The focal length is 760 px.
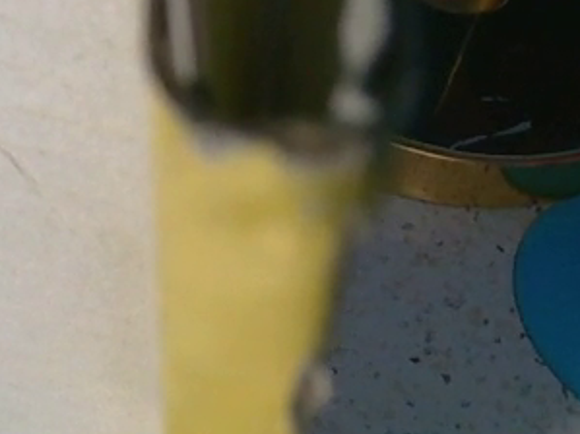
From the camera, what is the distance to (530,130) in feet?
0.709

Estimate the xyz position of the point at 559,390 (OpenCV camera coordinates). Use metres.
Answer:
(0.066, 0.043, 0.196)

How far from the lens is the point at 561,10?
0.248 metres

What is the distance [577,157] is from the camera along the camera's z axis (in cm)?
21.4

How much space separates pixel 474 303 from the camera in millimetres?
207

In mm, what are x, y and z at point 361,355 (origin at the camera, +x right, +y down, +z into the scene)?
(18, 35, 194)

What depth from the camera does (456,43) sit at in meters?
0.234

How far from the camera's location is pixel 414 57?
0.222 m

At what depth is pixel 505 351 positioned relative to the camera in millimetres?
200

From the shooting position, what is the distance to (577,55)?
23.6cm

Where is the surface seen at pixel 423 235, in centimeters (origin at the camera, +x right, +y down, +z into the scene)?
(3.7, 0.5, 21.7)

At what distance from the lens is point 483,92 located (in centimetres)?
22.3
